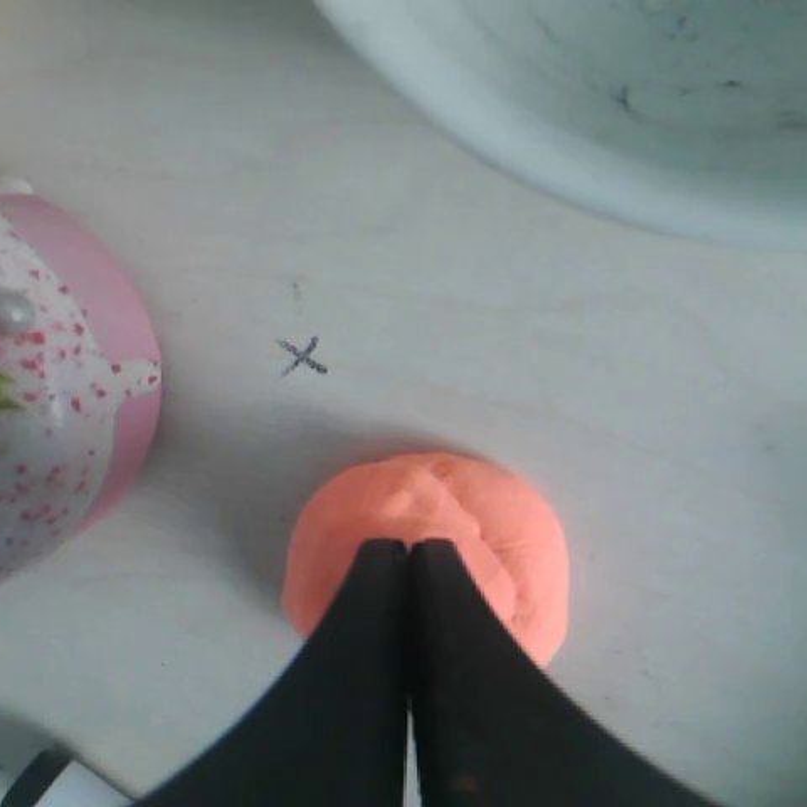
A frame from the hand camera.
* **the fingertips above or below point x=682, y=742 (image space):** Above.
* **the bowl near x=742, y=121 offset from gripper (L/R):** Right 2 in.
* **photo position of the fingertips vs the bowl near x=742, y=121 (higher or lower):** Lower.
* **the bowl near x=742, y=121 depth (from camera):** 5 in.
